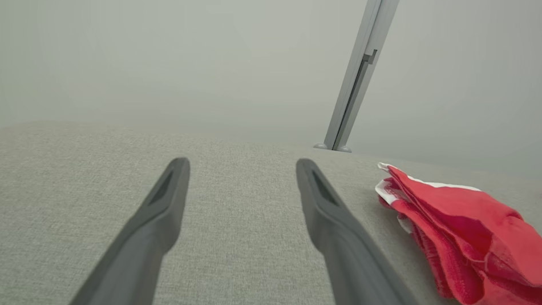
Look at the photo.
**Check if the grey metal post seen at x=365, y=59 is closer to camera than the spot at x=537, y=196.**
No

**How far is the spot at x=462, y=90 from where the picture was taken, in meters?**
0.735

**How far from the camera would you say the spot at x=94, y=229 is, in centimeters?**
23.8

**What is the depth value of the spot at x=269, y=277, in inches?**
9.0

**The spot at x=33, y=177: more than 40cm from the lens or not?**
No

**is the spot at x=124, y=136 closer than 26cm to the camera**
No

